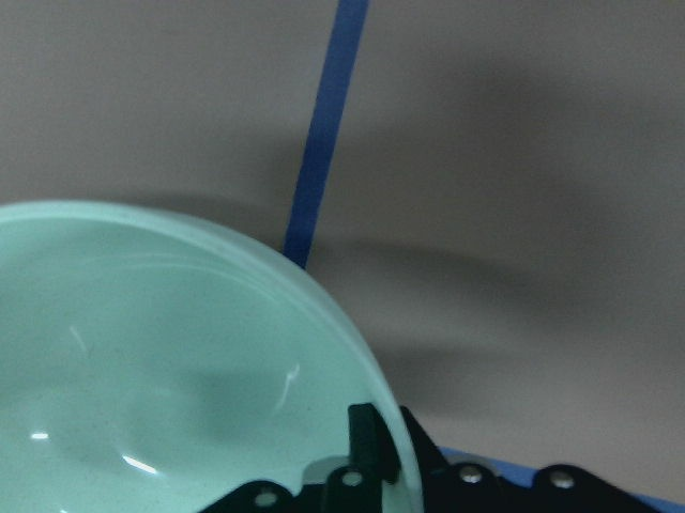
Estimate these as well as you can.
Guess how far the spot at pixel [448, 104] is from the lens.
The distance between the camera and the spot at pixel [448, 104] comes out to 16.9 cm.
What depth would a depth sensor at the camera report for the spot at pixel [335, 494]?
The distance between the camera and the spot at pixel [335, 494] comes out to 10.6 cm.
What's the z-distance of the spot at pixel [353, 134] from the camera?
The camera is separated from the spot at pixel [353, 134] by 17.2 cm.
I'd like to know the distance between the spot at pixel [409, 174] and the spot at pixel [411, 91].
The 3D distance between the spot at pixel [409, 174] and the spot at pixel [411, 91] comes to 2.8 cm.
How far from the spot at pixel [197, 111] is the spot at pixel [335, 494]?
The direct distance between the spot at pixel [335, 494] and the spot at pixel [197, 111] works out to 13.0 cm.
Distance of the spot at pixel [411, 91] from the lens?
The spot at pixel [411, 91] lies at roughly 16.8 cm from the camera.
